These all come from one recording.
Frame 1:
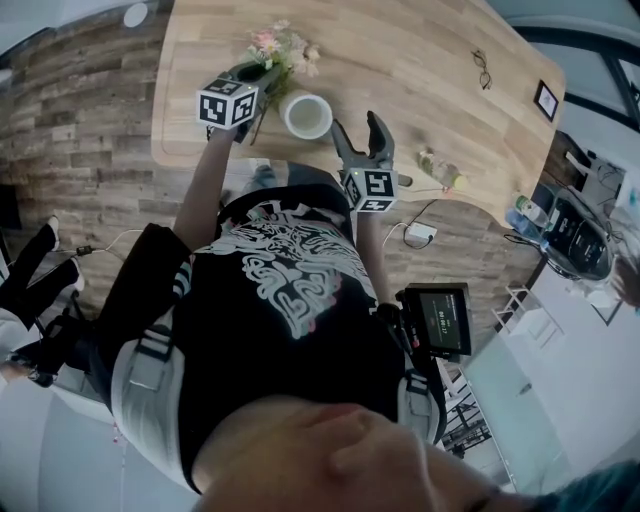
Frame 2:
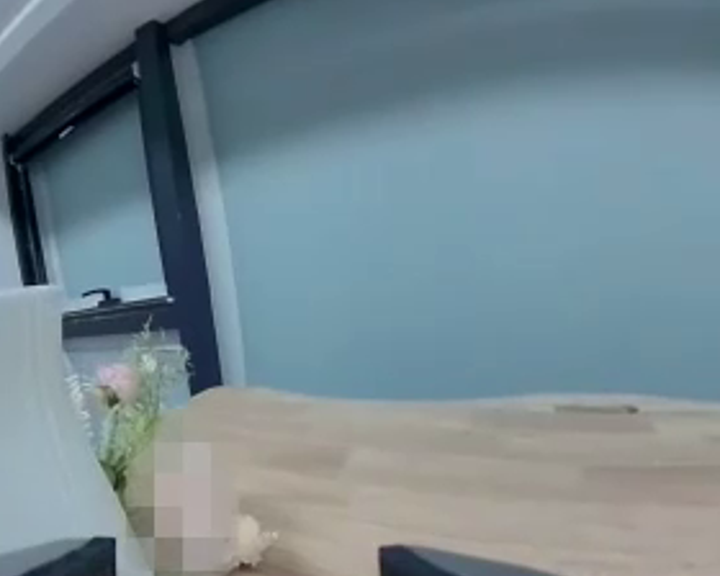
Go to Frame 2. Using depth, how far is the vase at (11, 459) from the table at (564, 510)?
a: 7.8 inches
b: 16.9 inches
b

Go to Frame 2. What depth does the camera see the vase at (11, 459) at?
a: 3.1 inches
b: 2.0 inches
a

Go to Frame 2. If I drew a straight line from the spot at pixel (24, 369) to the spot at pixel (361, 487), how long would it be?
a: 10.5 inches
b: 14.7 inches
b

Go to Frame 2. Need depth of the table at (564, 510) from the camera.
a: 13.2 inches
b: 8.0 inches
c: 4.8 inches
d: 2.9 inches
a

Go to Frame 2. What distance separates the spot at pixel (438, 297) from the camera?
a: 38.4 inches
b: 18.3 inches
a

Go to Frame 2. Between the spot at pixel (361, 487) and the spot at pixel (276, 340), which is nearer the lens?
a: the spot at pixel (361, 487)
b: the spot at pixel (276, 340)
a

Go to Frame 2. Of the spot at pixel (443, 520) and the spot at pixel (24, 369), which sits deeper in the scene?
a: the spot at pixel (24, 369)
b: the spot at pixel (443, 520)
b

